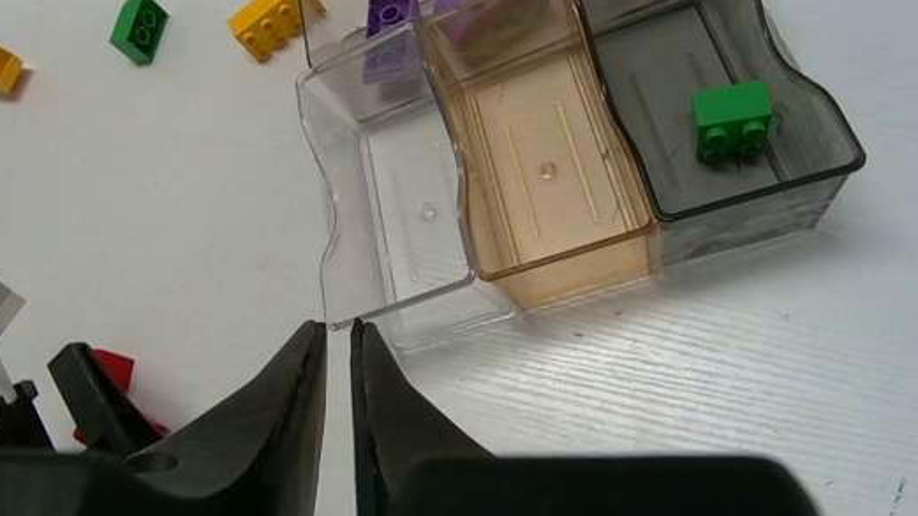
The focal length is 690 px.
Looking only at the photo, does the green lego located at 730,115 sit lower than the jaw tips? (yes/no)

No.

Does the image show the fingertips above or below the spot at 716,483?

In the image, the fingertips are above the spot at 716,483.

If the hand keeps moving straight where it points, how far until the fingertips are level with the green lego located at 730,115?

For the fingertips to be even with the green lego located at 730,115, the arm must advance 17.4 cm.

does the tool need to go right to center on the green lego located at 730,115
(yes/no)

Yes

